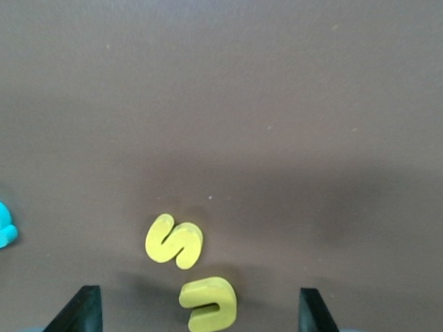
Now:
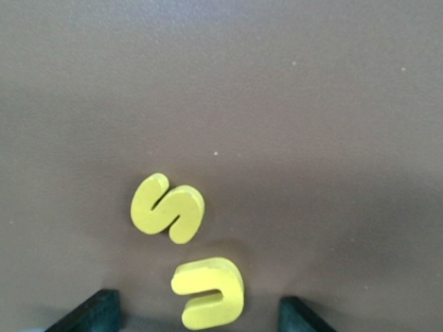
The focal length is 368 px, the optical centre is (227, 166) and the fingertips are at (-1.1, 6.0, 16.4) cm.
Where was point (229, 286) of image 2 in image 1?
[224, 300]
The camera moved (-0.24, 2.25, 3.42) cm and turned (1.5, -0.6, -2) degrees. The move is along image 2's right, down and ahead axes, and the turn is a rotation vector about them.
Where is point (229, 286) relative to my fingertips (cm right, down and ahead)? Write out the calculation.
Same point in image 1: (224, 300)
Lens distortion: small
With the camera's turn undone = (224, 300) rotated by (-1.5, 0.6, 2) degrees = (223, 311)
Shift in y = 311 - 286 = 25 px
Pixels from centre = 311 - 166 = 145 px
Depth = (focal length * move down - pixels from centre * move ahead) / shift = (368 * 2.25 - 145 * 3.42) / 25 = (828 - 495.9) / 25 = 332.1 / 25 = 13.3 cm
Right of the camera = (x - centre x) * depth / focal length = (229 - 227) * 13.3 / 368 = 0.1 cm
Down from the camera = (y - centre y) * depth / focal length = (286 - 166) * 13.3 / 368 = 4.3 cm
Offset = (right, down, depth) - fingertips = (0.1, 4.3, 13.3) - (-1.1, 6.0, 16.4) = (1.2, -1.7, -3.1) cm
Between the fingers? no
